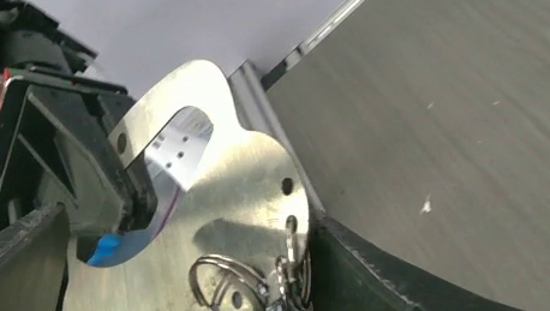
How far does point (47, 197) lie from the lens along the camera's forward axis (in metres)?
0.209

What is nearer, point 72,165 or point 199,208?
point 199,208

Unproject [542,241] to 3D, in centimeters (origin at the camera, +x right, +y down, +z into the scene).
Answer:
(22.7, 7.4, 48.8)

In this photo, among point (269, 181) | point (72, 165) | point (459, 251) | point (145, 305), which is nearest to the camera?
point (269, 181)

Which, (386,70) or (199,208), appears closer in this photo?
(199,208)

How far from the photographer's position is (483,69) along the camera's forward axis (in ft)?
1.952

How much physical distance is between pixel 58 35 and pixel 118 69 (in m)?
0.473

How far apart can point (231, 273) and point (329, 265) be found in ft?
0.082

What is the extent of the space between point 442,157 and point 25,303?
1.744 ft

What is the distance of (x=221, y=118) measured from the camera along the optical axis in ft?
0.454

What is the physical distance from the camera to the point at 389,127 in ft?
2.100

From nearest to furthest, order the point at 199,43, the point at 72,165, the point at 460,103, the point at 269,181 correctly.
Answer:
the point at 269,181, the point at 72,165, the point at 460,103, the point at 199,43

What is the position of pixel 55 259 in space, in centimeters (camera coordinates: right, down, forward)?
(-5.4, 2.6, 12.2)

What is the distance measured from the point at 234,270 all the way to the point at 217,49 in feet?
2.463

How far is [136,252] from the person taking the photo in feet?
0.563

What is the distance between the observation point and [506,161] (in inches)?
21.17

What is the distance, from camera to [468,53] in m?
0.614

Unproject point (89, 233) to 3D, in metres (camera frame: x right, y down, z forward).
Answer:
(-0.066, 0.028, 0.178)

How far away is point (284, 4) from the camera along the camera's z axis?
0.822 metres

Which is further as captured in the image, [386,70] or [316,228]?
[386,70]

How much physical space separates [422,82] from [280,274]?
0.560 metres

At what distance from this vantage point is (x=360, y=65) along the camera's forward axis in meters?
0.711

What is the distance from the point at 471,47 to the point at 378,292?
0.584 m
